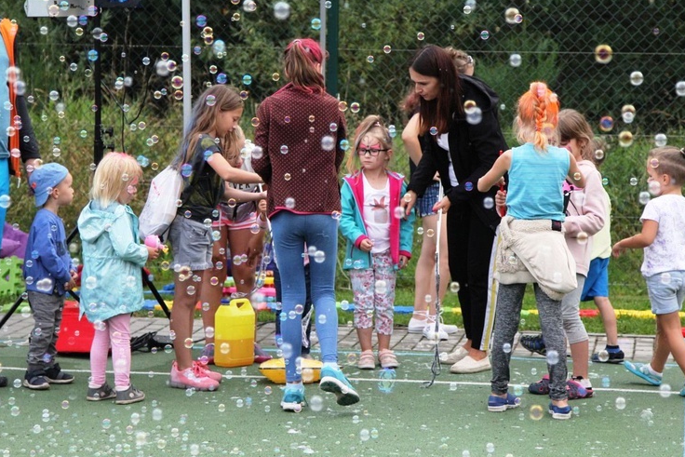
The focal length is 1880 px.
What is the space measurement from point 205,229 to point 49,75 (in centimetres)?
1189

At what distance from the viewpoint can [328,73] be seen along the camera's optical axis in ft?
47.2

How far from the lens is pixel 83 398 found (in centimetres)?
967

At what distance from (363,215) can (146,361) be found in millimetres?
1604

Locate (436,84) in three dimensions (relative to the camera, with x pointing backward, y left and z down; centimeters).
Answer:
(-1021, -51, -78)

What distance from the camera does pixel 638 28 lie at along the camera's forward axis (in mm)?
17503

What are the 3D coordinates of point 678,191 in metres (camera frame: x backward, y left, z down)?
(-10.01, -1.79, -0.20)

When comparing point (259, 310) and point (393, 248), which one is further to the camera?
point (259, 310)

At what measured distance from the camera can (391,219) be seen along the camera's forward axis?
11.2 metres

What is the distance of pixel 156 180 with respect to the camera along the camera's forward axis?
1010cm

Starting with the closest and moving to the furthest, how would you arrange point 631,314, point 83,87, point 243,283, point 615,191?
1. point 243,283
2. point 631,314
3. point 615,191
4. point 83,87

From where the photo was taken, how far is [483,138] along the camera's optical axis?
10.3m

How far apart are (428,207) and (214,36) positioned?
8231 mm

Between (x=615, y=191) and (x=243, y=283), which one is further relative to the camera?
(x=615, y=191)

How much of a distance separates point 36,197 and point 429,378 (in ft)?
7.84

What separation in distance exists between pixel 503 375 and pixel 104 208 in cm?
224

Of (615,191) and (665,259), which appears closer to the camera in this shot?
(665,259)

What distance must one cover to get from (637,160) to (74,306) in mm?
7140

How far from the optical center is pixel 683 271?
9788 millimetres

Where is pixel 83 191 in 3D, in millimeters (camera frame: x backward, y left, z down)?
(-18368, 2535, -364)

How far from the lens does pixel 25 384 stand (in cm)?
1009

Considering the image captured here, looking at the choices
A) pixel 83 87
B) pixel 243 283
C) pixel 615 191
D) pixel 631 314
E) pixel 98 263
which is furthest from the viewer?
pixel 83 87

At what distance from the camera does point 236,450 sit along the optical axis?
796 cm
